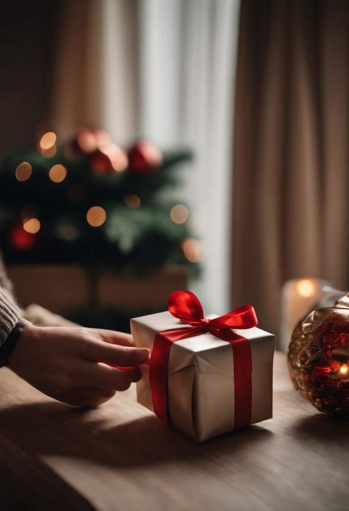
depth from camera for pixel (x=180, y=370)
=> around 0.613 m
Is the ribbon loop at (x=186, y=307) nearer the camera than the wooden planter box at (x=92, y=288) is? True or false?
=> true
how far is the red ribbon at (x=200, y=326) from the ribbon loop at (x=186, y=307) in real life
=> around 0.026 m
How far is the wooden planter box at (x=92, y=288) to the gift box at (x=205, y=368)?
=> around 0.977 m
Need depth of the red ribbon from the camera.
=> around 0.648 m
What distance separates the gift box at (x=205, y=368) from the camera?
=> around 0.597 m
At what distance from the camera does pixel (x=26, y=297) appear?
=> around 1.537 m
